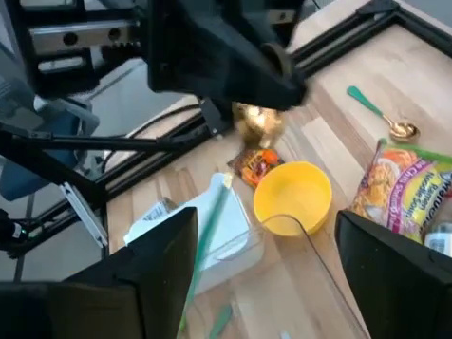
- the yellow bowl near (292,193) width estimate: 120 millimeters.
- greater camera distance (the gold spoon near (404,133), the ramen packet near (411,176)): The gold spoon.
